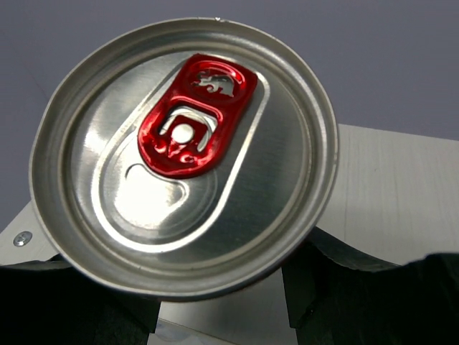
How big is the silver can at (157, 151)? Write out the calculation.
True span ~ 8.0 cm
Edges: (41, 122), (329, 194)
Span in the image = sqrt((329 - 41)**2 + (194 - 122)**2) = 297 px
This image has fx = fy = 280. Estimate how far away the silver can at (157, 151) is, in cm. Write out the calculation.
Depth = focal length * true span / span in the image = 280 * 8.0 / 297 = 7.5 cm
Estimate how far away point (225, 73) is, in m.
0.085
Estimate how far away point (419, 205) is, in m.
0.203
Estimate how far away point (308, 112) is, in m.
0.080
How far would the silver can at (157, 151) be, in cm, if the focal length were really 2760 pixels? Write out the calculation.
Depth = focal length * true span / span in the image = 2760 * 8.0 / 297 = 74.3 cm
